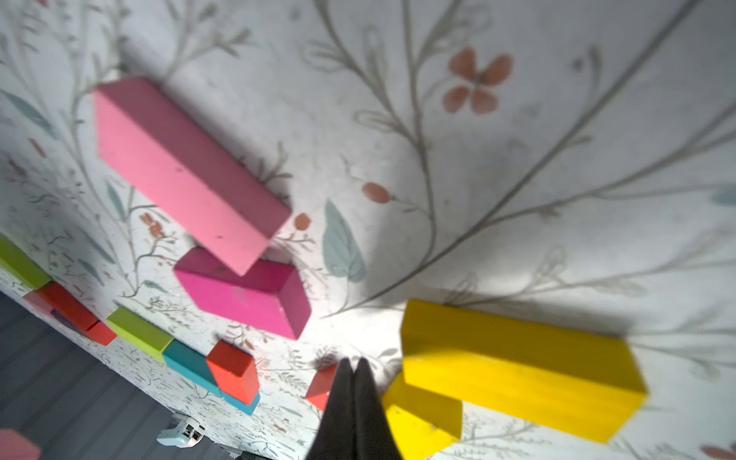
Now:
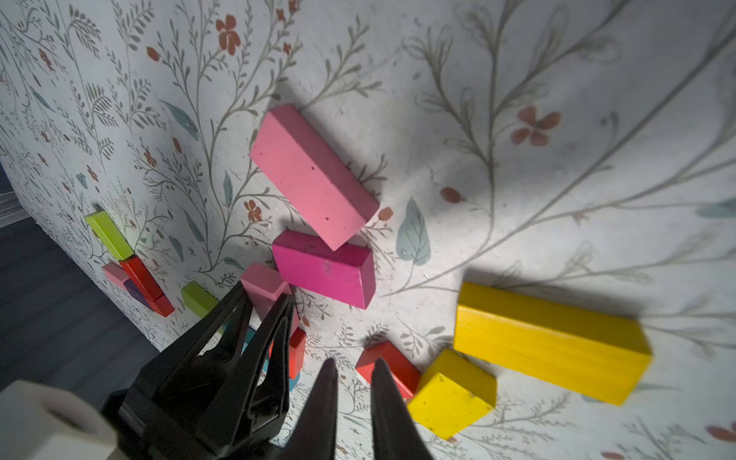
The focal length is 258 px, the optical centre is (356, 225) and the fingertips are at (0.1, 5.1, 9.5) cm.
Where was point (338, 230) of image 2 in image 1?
[238, 251]
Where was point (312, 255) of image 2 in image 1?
[219, 281]
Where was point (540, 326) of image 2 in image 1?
[504, 359]
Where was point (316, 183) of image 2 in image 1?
[192, 190]
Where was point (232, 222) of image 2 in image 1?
[135, 240]
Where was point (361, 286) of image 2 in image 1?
[284, 315]
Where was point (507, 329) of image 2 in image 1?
[464, 361]
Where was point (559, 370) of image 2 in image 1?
[532, 407]
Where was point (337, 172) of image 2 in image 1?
[223, 172]
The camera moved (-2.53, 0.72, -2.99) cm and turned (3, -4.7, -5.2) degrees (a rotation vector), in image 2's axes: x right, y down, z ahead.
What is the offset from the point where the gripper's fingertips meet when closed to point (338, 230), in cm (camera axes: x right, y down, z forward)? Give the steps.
Match in image 1: (238, 251)
Lens distortion: small
Without the rotation = (238, 251) rotated by (-3, 4.7, 5.2) degrees = (260, 254)
Shift in x = 260 - 338 = -78 px
Pixels from centre = 260 - 356 = -96 px
Depth = (focal length × move right - pixels from centre × move ahead) / shift = (258 × (-2.53) - (-96) × (-2.99)) / (-78) = (-652.74 - 287.04) / (-78) = -939.78 / (-78) = 12.0 cm
Right of the camera = (x - centre x) × depth / focal length = (338 - 356) × 12.0 / 258 = -0.8 cm
Down from the camera = (y - centre y) × depth / focal length = (230 - 225) × 12.0 / 258 = 0.2 cm
From the fingertips = (right, down, depth) - fingertips = (-0.8, 0.2, 12.0) - (0.1, 5.1, 9.5) = (-0.9, -4.9, 2.5) cm
Between the fingers? no
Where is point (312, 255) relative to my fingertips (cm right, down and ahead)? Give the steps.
Match in image 1: (219, 281)
Lens distortion: small
Without the rotation = (219, 281) rotated by (-3, 4.7, 5.2) degrees = (239, 281)
Shift in x = 239 - 312 = -73 px
Pixels from centre = 239 - 356 = -117 px
Depth = (focal length × move right - pixels from centre × move ahead) / shift = (258 × (-2.53) - (-117) × (-2.99)) / (-73) = (-652.74 - 349.83) / (-73) = -1002.57 / (-73) = 13.7 cm
Right of the camera = (x - centre x) × depth / focal length = (312 - 356) × 13.7 / 258 = -2.3 cm
Down from the camera = (y - centre y) × depth / focal length = (255 - 225) × 13.7 / 258 = 1.6 cm
From the fingertips = (right, down, depth) - fingertips = (-2.3, 1.6, 13.7) - (0.1, 5.1, 9.5) = (-2.4, -3.5, 4.2) cm
Between the fingers? no
